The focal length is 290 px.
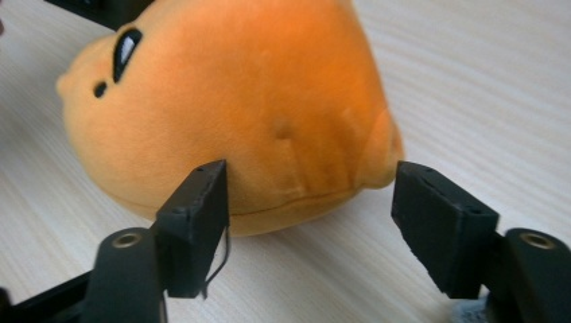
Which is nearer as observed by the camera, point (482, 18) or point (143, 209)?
point (143, 209)

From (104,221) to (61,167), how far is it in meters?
0.055

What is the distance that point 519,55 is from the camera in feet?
0.630

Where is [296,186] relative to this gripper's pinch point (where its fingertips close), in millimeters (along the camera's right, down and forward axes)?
(-4, 2, 12)

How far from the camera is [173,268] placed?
2.71 inches

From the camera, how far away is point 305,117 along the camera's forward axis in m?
0.115

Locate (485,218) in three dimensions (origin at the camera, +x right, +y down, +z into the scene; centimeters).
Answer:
(4.6, 1.3, 6.6)

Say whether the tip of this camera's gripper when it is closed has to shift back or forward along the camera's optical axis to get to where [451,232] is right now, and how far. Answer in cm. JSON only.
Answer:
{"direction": "back", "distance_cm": 4.2}

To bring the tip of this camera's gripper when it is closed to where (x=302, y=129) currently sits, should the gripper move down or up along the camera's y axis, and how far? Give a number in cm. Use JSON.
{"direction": "up", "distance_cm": 2.1}

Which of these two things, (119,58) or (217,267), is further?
(217,267)

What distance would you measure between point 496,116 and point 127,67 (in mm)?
200

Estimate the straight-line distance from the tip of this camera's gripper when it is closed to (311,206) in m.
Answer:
0.023

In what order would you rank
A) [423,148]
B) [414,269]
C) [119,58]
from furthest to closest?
[423,148] → [414,269] → [119,58]

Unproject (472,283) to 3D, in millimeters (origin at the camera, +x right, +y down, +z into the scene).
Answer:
(46, 30, 71)

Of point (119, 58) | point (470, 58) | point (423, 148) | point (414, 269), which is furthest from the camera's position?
point (470, 58)

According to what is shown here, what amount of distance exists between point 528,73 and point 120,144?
0.239 metres

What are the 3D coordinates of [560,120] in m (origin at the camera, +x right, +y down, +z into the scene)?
(0.163, -0.025, 0.171)

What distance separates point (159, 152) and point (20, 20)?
0.933ft

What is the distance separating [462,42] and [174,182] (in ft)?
0.690

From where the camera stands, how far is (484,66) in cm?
19.2

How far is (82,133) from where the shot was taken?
122mm

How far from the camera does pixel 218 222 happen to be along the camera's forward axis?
89 mm

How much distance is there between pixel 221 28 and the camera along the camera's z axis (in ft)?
0.352

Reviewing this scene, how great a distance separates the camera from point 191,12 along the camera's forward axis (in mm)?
108

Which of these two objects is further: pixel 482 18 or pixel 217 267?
pixel 482 18

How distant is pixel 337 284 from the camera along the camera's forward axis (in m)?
0.149

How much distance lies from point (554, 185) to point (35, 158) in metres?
0.321
